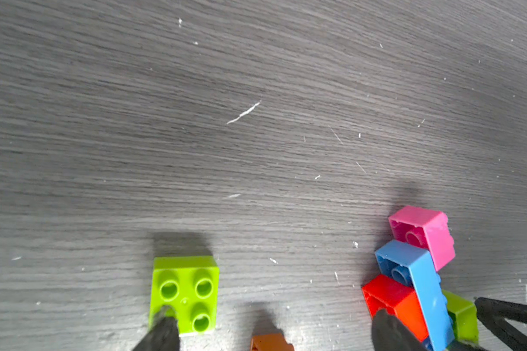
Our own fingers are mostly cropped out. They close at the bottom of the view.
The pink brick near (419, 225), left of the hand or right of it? right
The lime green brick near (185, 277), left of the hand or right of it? left
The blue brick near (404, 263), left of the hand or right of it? right
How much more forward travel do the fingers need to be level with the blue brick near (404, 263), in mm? 74
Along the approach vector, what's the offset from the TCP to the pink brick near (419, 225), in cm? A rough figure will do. 9
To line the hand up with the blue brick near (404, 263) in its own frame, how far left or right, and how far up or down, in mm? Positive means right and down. [83, 40]
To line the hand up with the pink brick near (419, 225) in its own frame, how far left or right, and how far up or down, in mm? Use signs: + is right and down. [95, 25]
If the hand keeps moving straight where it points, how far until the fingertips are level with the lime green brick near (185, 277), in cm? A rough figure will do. 4
